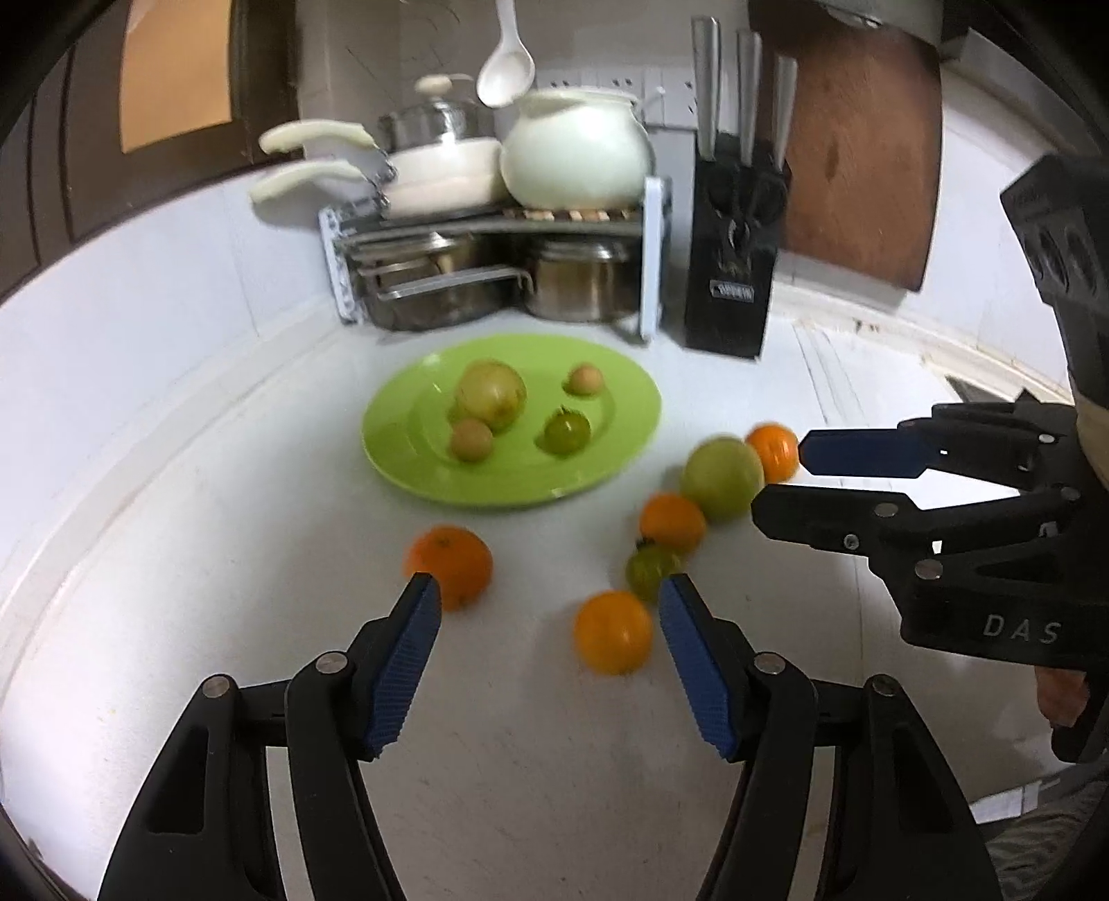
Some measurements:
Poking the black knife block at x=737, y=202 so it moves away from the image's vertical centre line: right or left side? Left.
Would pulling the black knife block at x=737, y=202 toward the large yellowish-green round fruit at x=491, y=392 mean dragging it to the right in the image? No.
